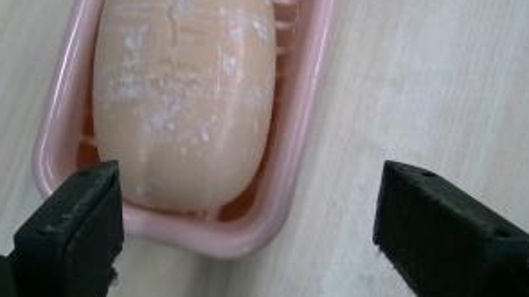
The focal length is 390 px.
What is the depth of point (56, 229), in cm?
6.7
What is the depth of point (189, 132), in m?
0.114
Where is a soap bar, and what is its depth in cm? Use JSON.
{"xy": [186, 54], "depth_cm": 11.6}
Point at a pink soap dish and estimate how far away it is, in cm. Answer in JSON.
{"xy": [227, 231], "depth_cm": 12.5}
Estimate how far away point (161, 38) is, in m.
0.117
